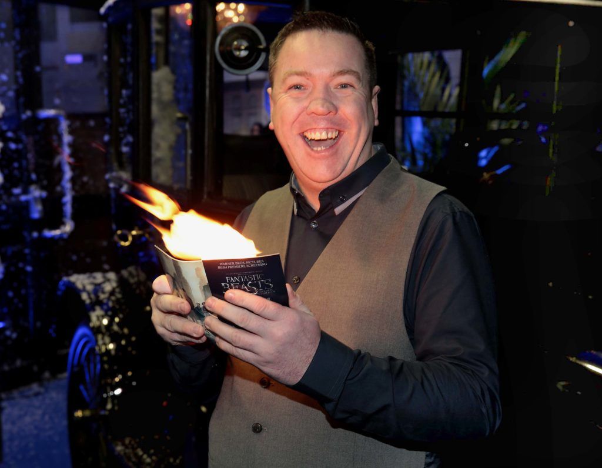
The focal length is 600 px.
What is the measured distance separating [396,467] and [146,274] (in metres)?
2.04

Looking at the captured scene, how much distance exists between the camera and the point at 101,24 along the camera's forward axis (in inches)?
237

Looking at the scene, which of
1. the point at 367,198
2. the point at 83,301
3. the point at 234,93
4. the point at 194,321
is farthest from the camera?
the point at 83,301

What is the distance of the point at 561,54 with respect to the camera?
190 centimetres

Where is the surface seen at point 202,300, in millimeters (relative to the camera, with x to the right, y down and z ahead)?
(-208, 141, 1270)

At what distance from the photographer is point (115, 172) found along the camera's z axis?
12.9 ft

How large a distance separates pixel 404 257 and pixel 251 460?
2.19 feet

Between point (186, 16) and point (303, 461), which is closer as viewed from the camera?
point (303, 461)

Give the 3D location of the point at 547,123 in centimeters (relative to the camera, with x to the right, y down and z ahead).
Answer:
(79, -35, 192)

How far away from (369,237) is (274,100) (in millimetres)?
517

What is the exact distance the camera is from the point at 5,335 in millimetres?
5156

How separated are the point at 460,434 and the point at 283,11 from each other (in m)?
1.76

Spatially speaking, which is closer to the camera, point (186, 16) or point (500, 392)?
point (500, 392)

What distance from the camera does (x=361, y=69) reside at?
165 cm

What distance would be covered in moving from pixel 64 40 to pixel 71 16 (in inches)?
9.9

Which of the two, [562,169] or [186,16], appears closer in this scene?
[562,169]

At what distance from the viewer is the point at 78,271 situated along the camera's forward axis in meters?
5.38

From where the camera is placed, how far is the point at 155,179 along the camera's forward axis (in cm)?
335

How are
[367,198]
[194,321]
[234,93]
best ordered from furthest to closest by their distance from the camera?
[234,93], [367,198], [194,321]

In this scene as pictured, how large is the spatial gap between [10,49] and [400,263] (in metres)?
4.73

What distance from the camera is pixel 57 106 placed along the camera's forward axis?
19.6 feet

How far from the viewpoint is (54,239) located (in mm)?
5418

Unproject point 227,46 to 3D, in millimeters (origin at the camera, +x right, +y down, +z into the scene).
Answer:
(-305, -779, 2498)
